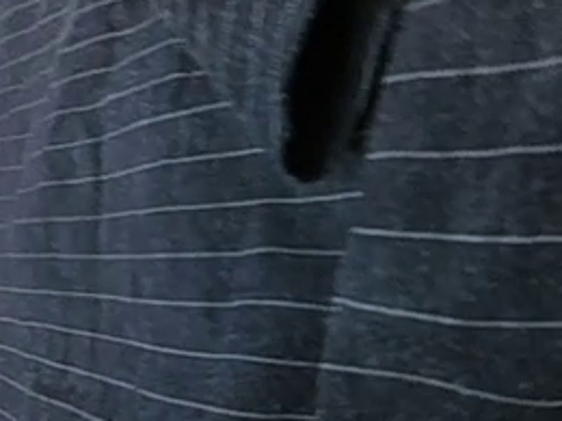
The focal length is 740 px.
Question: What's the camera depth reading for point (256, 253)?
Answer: Approx. 16 cm

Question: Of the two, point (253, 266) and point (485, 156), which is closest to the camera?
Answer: Point (485, 156)

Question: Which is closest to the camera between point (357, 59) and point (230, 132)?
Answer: Point (357, 59)

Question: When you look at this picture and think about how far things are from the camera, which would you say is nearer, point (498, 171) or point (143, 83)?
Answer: Point (498, 171)

